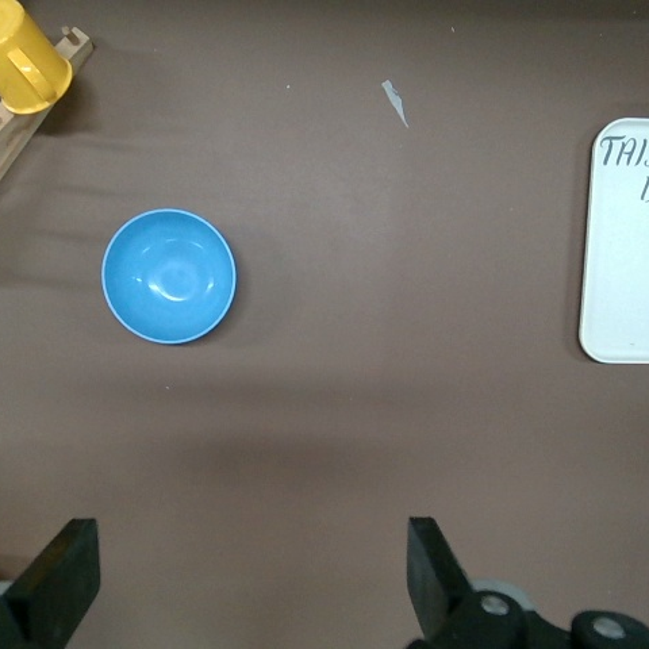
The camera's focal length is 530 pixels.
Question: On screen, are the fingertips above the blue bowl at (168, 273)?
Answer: no

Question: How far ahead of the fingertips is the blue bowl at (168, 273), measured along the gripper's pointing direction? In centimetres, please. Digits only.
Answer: 40.6

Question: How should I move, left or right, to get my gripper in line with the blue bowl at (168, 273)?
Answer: left

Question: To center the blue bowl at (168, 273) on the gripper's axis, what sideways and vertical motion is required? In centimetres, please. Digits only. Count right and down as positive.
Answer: -11.9, -8.8

